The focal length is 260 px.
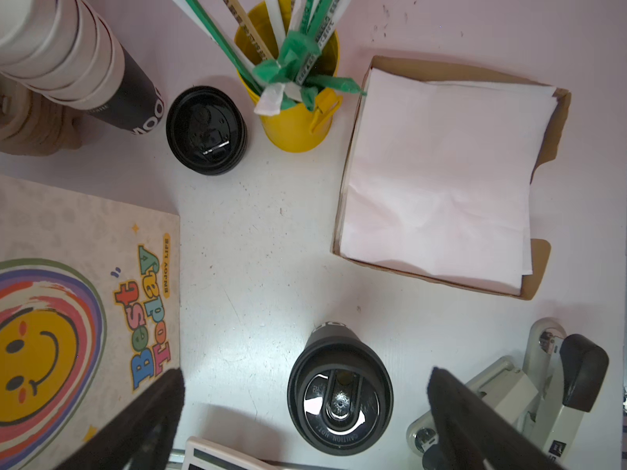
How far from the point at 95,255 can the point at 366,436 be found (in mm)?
259

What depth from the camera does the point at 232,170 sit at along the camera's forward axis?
0.349 m

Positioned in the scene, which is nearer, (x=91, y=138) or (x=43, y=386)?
(x=43, y=386)

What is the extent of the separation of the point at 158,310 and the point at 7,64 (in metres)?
0.227

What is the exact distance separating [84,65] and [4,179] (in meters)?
0.141

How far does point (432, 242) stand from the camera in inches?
11.69

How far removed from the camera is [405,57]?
1.137 ft

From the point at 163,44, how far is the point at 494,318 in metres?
0.554

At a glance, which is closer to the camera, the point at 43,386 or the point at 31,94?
the point at 43,386

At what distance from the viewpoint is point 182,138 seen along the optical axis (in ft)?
1.064

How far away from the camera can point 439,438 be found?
96mm

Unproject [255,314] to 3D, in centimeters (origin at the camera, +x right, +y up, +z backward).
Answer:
(-7.5, -9.6, -33.8)

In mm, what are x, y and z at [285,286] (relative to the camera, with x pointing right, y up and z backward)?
(-37, -61, -338)

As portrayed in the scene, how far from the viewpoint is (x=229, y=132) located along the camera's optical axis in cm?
32.4

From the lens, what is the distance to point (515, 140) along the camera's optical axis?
0.974 feet

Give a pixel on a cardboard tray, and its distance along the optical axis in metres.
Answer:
(540, 259), 0.283 metres

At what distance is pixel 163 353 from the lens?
0.977 feet

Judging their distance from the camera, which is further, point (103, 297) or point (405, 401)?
point (405, 401)
